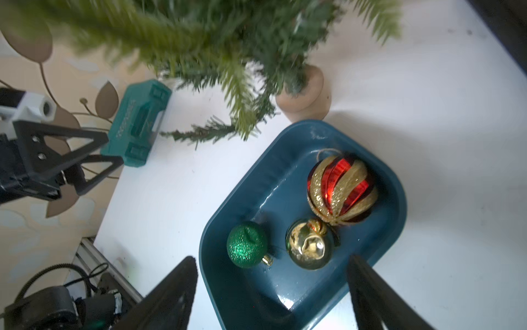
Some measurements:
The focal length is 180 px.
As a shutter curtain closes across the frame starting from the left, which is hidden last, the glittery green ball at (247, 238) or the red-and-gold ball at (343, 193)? the red-and-gold ball
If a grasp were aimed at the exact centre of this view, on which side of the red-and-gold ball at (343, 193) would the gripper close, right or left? left
